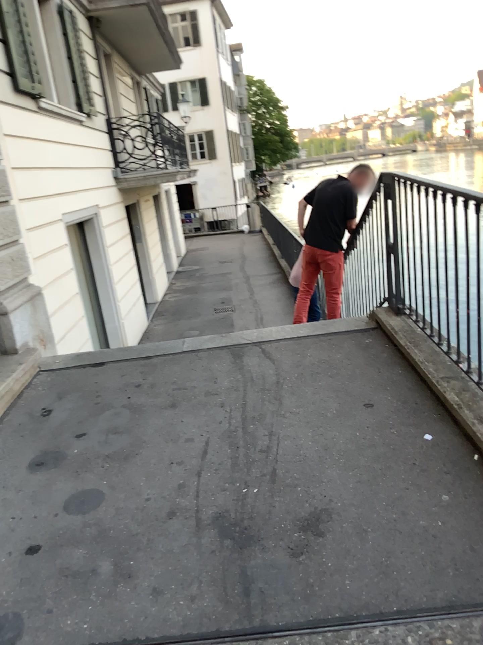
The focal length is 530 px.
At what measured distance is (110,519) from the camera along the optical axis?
2.32m

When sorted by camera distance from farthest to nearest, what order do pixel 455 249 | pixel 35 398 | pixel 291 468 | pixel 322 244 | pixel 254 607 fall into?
pixel 322 244, pixel 35 398, pixel 455 249, pixel 291 468, pixel 254 607

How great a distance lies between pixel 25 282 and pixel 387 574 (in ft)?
12.0

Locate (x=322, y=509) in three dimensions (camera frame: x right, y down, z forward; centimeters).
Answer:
(33, 79, 224)

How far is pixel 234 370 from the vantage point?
367cm

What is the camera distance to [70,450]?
2889 mm

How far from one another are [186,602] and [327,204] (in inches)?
148

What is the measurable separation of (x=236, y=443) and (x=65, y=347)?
2.50m

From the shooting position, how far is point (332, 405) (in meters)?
3.03

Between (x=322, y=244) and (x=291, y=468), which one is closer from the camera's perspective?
(x=291, y=468)

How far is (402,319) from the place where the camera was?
144 inches

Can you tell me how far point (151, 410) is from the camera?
10.6ft

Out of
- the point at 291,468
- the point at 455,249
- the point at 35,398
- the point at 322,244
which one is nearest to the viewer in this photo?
the point at 291,468

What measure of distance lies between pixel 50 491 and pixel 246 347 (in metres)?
1.87

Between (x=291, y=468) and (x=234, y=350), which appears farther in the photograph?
(x=234, y=350)

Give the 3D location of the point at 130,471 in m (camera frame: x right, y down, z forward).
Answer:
(-0.55, 0.75, 2.64)

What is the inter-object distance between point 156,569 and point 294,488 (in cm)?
69

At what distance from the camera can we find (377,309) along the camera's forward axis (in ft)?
13.3

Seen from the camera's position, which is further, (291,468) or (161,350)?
(161,350)

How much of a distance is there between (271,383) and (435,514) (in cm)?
144

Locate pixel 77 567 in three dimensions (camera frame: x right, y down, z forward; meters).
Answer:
(-0.64, 0.96, 2.07)

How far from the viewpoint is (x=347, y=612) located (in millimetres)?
1765

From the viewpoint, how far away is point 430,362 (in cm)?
313
